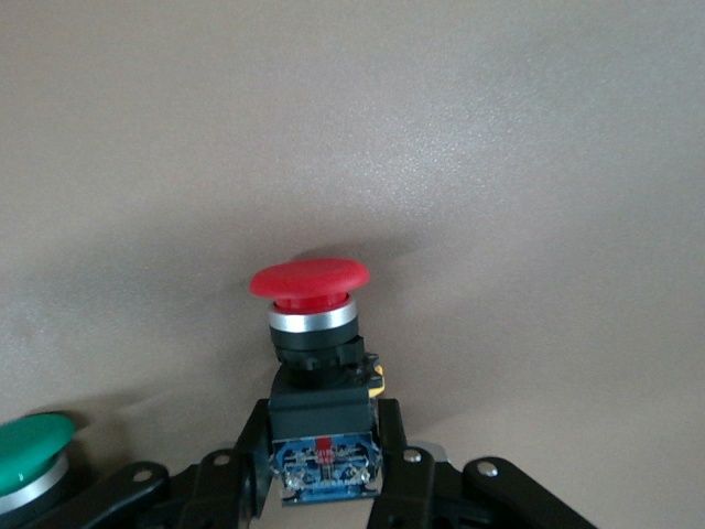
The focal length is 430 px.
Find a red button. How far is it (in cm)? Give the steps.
Position in the image: (314, 285)
Opposite edges: (250, 289), (366, 282)
Size in pixels = √((366 - 250)² + (289 - 282)²) = 116 px
Physical size ≈ 4.0 cm
Depth = focal length · physical size / size in pixels = 430 · 4.0 / 116 = 14.8 cm
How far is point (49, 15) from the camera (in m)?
0.150
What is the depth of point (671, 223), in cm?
16.5
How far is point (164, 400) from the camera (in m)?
0.167
